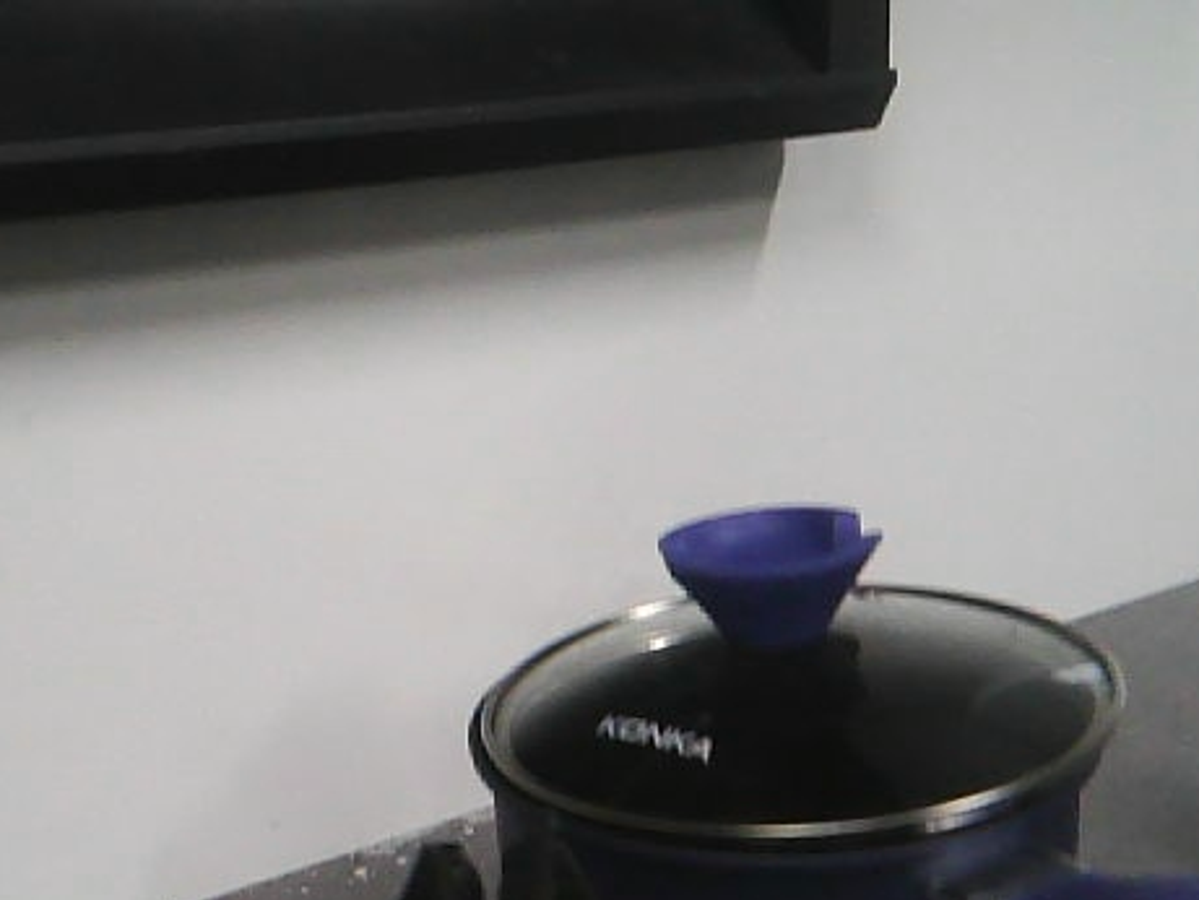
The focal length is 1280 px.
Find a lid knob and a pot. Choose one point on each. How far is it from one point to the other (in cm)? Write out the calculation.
Lid knob: pixel (768, 573), depth: about 32.0 cm
Pot: pixel (810, 779), depth: about 29.8 cm
Offset across the image: about 4.8 cm
Depth offset = 32.0 - 29.8 = 2.2 cm
Total distance = sqrt(offset across the image^2 + depth offset^2) = sqrt(4.8^2 + 2.2^2) = 5.3 cm
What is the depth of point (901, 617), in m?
0.384
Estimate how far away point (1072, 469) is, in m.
0.754
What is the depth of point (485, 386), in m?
0.583
